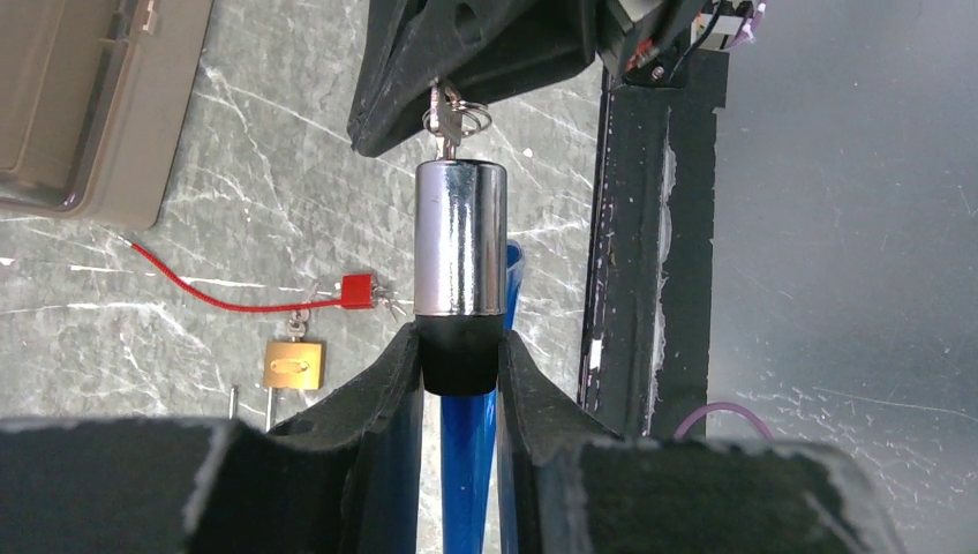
The brass padlock near (293, 358) less wide than 4.5 centimeters? (Y/N) N.
From where this photo was taken, how far away is the brass padlock near (293, 358)? (Unit: cm) No need to be exact. About 49 centimeters.
